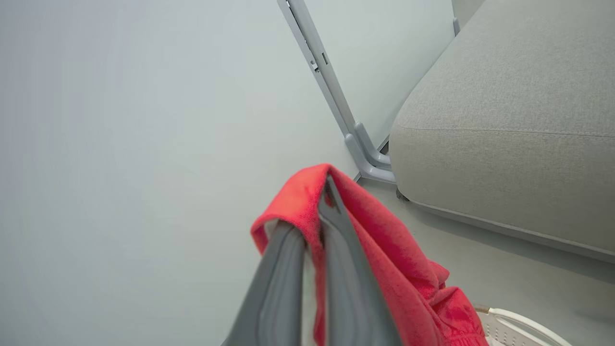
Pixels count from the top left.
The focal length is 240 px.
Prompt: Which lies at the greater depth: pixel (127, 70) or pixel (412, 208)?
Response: pixel (412, 208)

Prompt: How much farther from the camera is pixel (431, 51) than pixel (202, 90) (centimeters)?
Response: 58.3

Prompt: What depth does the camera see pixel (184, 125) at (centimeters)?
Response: 49.0

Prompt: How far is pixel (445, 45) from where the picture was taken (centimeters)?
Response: 116.5

